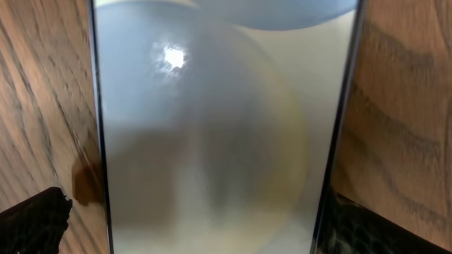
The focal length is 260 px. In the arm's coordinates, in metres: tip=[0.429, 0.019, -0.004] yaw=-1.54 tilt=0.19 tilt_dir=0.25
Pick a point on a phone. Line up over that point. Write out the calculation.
Phone: pixel (224, 39)
Where the gripper would land: (192, 200)
Offset right in the image ~ 0.010 m
Offset up in the image ~ 0.058 m
Image right, in the arm's axes = (cos(yaw), sin(yaw)) = (cos(-1.54), sin(-1.54)) = (0.031, -1.000)
Image up, in the arm's axes = (-sin(yaw), cos(yaw)) = (1.000, 0.031)
Move = offset right * image right + offset up * image up = 0.010 * (0.031, -1.000) + 0.058 * (1.000, 0.031) = (0.058, -0.008) m
Goal = tip + move = (0.429, 0.019) + (0.058, -0.008) = (0.487, 0.011) m
Length of the move = sqrt(0.058**2 + (-0.008)**2) = 0.059 m
Already lined up (within 0.02 m)? 0.059 >= 0.02, so no
